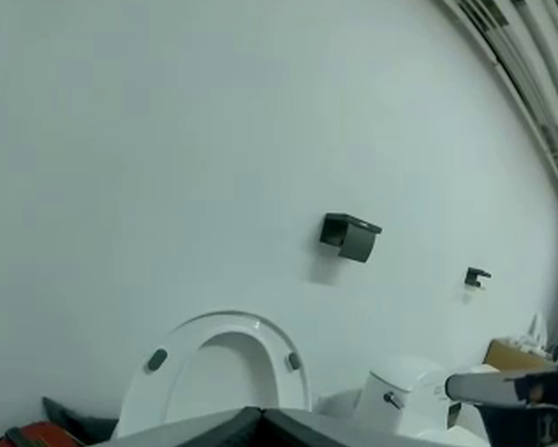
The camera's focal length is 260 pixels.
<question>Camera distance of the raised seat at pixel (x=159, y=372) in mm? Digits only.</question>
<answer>366</answer>
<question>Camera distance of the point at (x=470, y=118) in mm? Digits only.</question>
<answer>1417</answer>
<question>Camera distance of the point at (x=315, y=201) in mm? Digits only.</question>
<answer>907</answer>
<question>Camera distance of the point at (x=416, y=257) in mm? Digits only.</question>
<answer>1181</answer>
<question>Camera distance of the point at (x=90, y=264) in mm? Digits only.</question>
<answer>593</answer>
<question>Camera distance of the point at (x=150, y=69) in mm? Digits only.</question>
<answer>663</answer>
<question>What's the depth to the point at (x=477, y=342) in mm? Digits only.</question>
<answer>1661</answer>
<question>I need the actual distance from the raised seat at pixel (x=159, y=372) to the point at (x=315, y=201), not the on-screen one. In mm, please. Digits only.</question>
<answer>705</answer>
